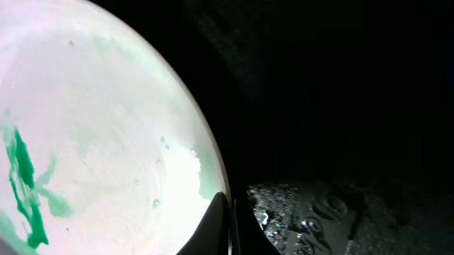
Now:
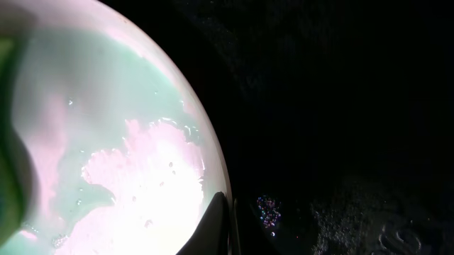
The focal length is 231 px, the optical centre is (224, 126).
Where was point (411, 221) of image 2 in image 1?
[337, 188]
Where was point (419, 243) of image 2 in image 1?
[345, 208]
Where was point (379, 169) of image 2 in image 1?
[303, 140]
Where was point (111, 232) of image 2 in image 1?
[74, 216]
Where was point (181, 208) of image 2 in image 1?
[131, 189]
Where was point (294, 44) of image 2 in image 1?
[211, 23]
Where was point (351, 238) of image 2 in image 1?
[285, 208]
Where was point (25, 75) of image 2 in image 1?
out of view
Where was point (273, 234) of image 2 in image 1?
hidden
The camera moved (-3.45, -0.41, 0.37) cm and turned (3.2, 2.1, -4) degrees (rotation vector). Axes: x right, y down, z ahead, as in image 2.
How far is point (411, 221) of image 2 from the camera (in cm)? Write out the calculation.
Match in image 1: (337, 188)
Lens distortion: small
Corrected for the turn = (337, 188) rotated by (-3.2, -2.1, 4) degrees = (324, 208)
Shift in x = 324 - 411 = -87 px
Pixels from centre = 324 - 224 = 100 px
Depth = (focal length · move right - pixels from centre · move ahead) / shift = (231 · (-3.45) - 100 · 0.37) / (-87) = (-796.95 - 37) / (-87) = -833.95 / (-87) = 9.6 cm
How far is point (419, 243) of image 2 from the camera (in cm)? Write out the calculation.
Match in image 1: (345, 208)
Lens distortion: small
Corrected for the turn = (345, 208) rotated by (-3.2, -2.1, 4) degrees = (331, 229)
Shift in x = 331 - 419 = -88 px
Pixels from centre = 331 - 224 = 107 px
Depth = (focal length · move right - pixels from centre · move ahead) / shift = (231 · (-3.45) - 107 · 0.37) / (-88) = (-796.95 - 39.59) / (-88) = -836.54 / (-88) = 9.5 cm
